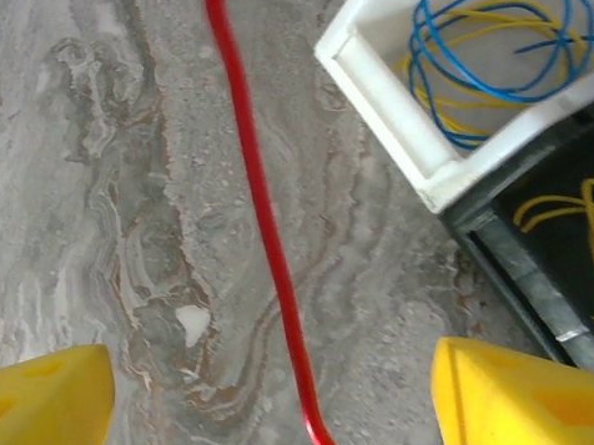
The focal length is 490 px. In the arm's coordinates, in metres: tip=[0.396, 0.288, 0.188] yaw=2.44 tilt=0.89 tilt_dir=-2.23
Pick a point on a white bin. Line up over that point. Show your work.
White bin: pixel (384, 69)
Spot straight below the gripper: (292, 395)
Gap right in the image ≈ 0.057 m
Gap up in the image ≈ 0.158 m
Image right, in the arm's axes = (cos(yaw), sin(yaw)) = (cos(2.44), sin(2.44)) = (-0.764, 0.645)
Image up, in the arm's axes = (-sin(yaw), cos(yaw)) = (-0.645, -0.764)
Move = gap right * image right + gap up * image up = 0.057 * (-0.764, 0.645) + 0.158 * (-0.645, -0.764) = (-0.145, -0.084) m
New position = tip + move = (0.396, 0.288) + (-0.145, -0.084) = (0.251, 0.204) m
Length of the move = sqrt((-0.145)^2 + (-0.084)^2) = 0.168 m
Lined up to begin with (within 0.02 m)? 0.168 >= 0.02, so no
